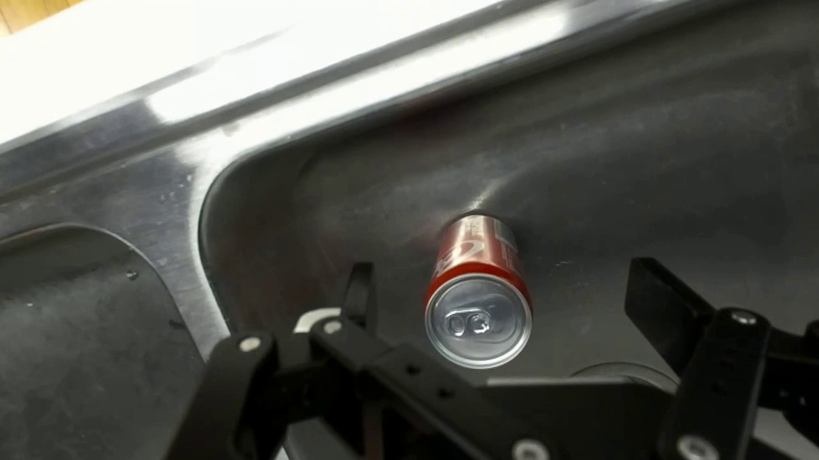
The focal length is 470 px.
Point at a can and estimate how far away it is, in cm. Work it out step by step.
Position in the image: (478, 304)
Endpoints: (428, 291), (527, 291)
Size in the image = 527 − 428 = 99 px
True size ≈ 5.0 cm
Depth = focal length × true size ÷ size in the image = 470 × 5.0 ÷ 99 = 23.7 cm
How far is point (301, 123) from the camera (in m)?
0.202
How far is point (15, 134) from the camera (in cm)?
21.5
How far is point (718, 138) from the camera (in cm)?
29.1
